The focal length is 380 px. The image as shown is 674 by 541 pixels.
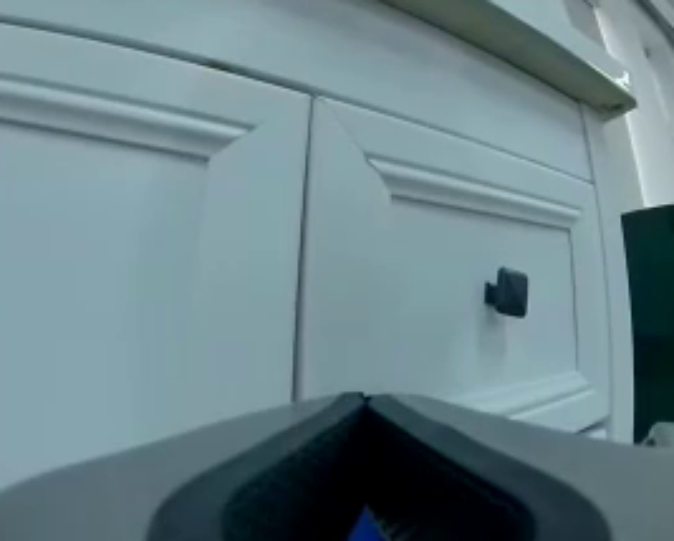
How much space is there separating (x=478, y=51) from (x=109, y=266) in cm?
30.7

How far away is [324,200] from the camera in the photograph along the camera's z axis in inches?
7.73

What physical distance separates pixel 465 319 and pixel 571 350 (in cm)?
12.7

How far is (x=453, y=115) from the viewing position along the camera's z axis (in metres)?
0.247

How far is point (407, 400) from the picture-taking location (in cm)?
10.5

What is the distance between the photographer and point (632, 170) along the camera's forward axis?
70.92 inches

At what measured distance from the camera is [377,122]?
21.4cm

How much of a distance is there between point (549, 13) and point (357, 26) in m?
0.199

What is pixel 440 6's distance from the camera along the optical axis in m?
0.233

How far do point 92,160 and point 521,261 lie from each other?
0.921 feet

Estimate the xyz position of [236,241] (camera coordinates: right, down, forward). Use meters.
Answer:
(-0.048, -0.013, 0.178)

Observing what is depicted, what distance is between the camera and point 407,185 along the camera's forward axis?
0.221 metres

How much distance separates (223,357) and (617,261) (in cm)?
37.1

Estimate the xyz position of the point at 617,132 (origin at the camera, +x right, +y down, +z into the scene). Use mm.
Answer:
(1639, -761, 1778)

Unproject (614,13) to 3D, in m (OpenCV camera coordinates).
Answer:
(2.100, -1.876, 2.016)

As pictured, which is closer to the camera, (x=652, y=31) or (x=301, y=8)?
(x=301, y=8)

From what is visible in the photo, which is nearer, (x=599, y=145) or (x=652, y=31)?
(x=599, y=145)

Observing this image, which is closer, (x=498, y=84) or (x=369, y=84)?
(x=369, y=84)

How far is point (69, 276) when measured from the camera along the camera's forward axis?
14.8cm

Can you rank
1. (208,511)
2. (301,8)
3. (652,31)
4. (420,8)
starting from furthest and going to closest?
(652,31), (420,8), (301,8), (208,511)

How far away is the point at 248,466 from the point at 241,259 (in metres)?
0.116

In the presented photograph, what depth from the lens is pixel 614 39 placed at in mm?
1948

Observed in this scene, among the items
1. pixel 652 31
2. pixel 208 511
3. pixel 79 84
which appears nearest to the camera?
pixel 208 511
